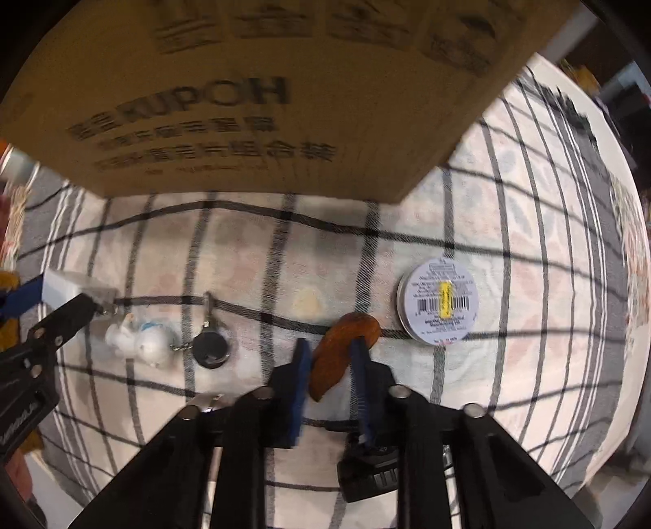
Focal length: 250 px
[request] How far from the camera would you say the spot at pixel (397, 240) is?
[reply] 116 millimeters
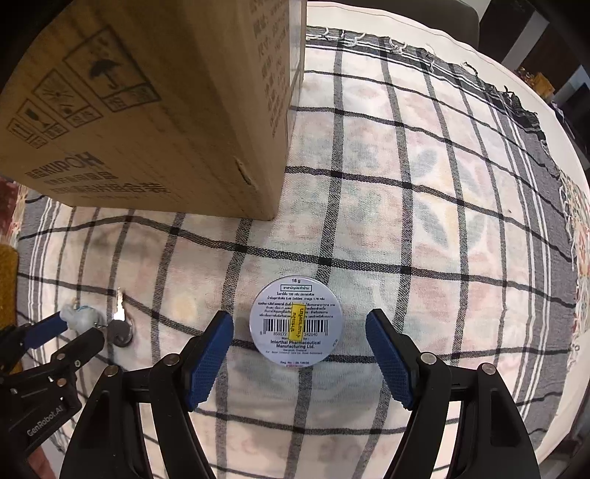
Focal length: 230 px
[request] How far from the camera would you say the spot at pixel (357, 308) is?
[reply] 131 millimeters
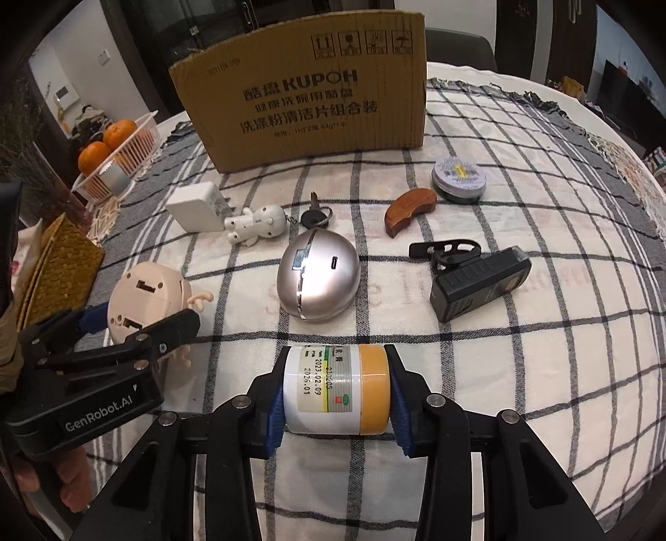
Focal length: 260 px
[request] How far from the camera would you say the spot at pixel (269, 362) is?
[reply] 157 millimeters
